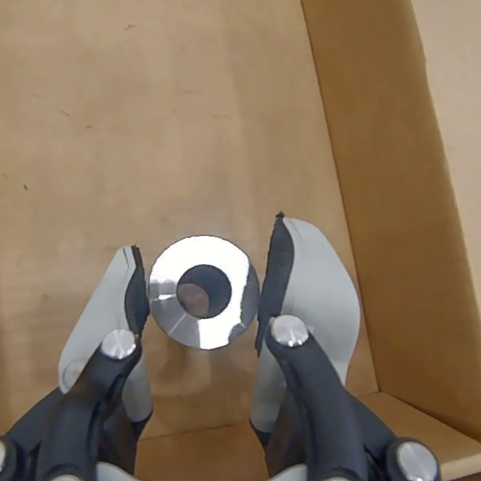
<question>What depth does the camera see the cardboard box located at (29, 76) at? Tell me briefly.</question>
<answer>Depth: 7 inches.</answer>
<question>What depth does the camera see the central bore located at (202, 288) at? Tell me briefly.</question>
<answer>Depth: 5 inches.</answer>
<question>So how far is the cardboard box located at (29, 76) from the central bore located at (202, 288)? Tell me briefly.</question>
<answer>~6 inches</answer>
